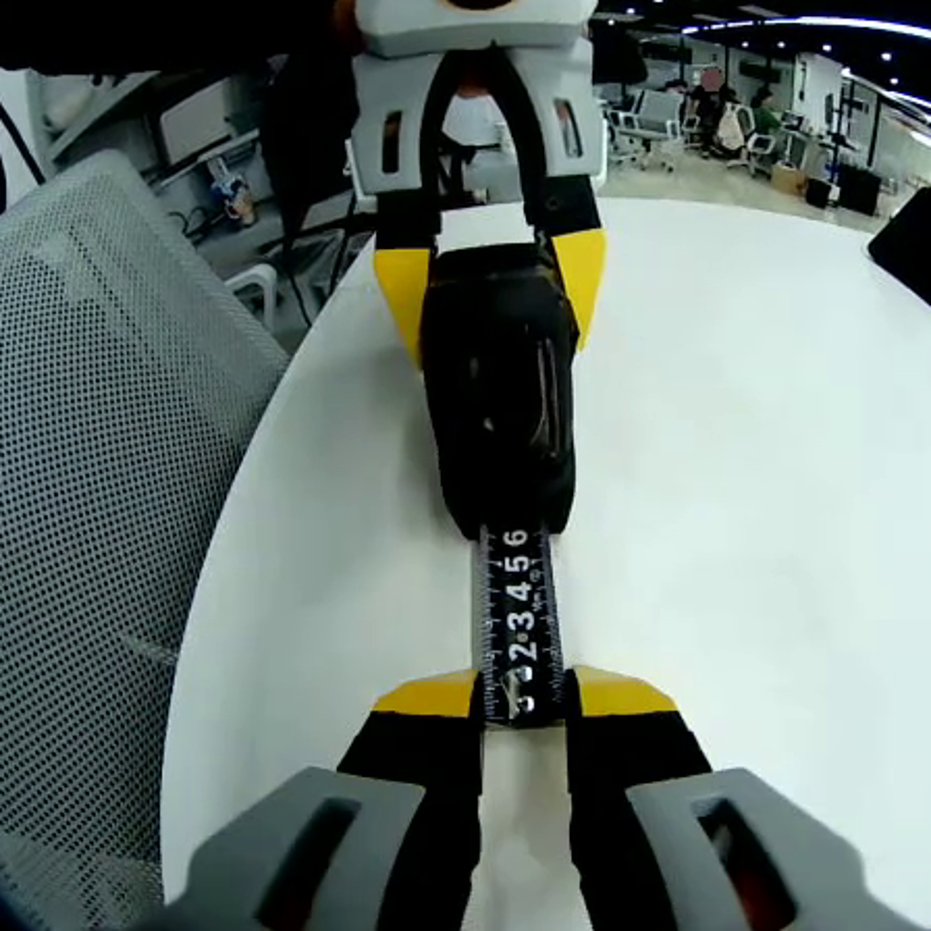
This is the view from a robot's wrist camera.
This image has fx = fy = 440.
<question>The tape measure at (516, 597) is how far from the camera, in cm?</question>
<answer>About 13.3 cm.</answer>
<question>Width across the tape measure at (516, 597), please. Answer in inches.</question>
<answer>About 0.9 in.</answer>
